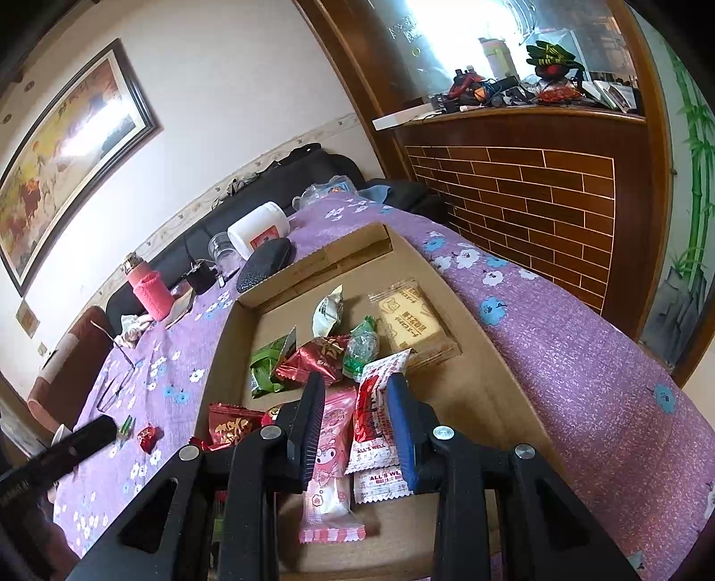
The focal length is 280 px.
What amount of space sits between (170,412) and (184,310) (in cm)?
30.7

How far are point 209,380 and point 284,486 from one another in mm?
187

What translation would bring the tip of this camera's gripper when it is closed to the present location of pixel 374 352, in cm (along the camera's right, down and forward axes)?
(1.3, -0.6, 6.1)

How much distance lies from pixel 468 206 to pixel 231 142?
1417mm

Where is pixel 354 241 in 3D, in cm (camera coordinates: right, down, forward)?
(0.1, -7.7, 30.6)

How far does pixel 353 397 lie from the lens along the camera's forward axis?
0.535ft

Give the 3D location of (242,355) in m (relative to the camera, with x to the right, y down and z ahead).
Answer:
(-0.120, 0.051, 0.278)

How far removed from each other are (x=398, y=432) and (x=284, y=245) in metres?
0.401

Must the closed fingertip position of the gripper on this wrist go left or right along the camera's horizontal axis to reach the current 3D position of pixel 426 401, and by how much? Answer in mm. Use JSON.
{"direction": "right", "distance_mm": 45}

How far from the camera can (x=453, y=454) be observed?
6.7 centimetres

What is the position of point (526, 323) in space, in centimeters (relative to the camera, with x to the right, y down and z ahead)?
(11.5, 1.0, 15.7)

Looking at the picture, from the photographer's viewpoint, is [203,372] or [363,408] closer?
[363,408]

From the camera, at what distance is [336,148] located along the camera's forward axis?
5.137ft

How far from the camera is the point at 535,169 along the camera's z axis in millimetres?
559

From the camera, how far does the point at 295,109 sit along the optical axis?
137.8 cm

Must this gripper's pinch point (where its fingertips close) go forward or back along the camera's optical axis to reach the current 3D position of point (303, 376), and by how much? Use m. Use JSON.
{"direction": "forward", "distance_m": 0.052}

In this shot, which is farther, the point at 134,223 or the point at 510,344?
the point at 134,223

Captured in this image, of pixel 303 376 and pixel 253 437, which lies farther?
pixel 303 376

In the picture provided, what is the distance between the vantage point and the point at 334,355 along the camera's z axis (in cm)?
18.7

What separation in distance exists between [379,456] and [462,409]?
0.060 m

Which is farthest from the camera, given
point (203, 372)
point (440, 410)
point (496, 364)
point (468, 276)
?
point (203, 372)

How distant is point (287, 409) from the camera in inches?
3.79

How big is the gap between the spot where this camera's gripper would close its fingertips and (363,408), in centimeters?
1.9

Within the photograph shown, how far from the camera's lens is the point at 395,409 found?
0.096 metres

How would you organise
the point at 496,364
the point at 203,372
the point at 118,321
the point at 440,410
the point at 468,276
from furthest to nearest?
the point at 118,321 > the point at 203,372 > the point at 468,276 > the point at 440,410 > the point at 496,364

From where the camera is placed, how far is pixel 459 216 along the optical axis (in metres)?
1.045

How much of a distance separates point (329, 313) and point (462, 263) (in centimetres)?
12.6
